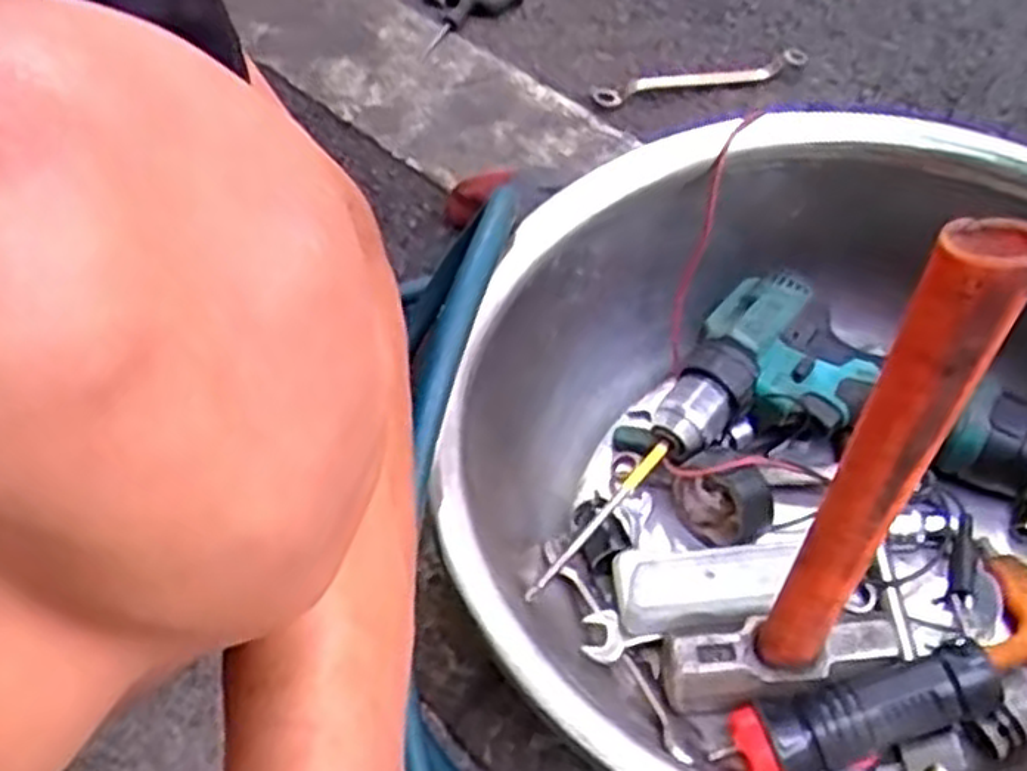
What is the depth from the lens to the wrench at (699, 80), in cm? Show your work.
Opposite edges: (591, 102), (808, 59)
Real size parallel to the image plane ≈ 19.0 cm
Size in the image = √((808 - 591)² + (102 - 59)²) = 221 px
Focal length ≈ 1020 px
Depth = focal length · real size / size in the image = 1020 · 19.0 / 221 = 87.7 cm
